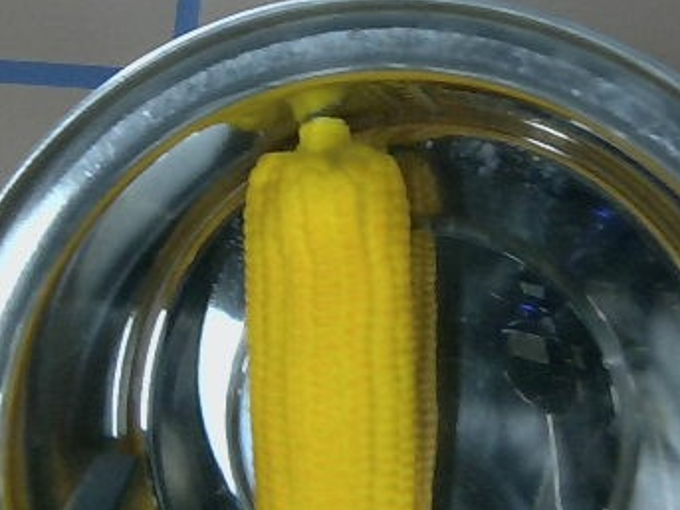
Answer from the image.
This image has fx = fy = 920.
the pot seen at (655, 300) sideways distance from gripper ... Right by 0.075 m
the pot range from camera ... 0.268 m
